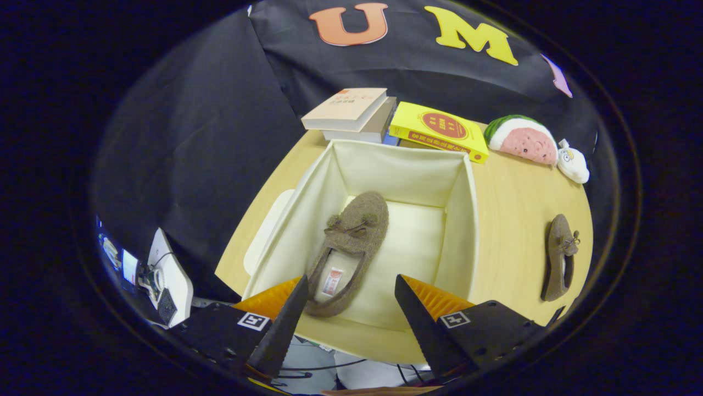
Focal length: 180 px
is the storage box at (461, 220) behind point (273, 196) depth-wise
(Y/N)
N
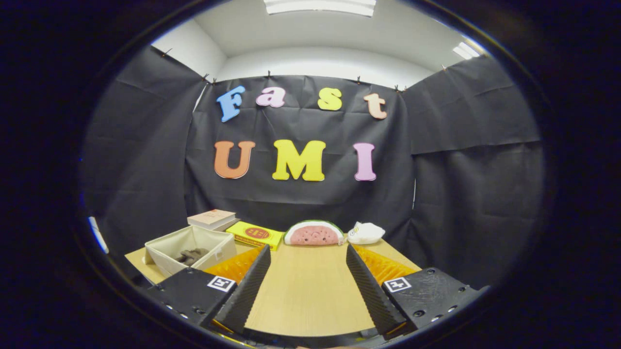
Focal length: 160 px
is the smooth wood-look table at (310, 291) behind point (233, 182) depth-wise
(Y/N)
N
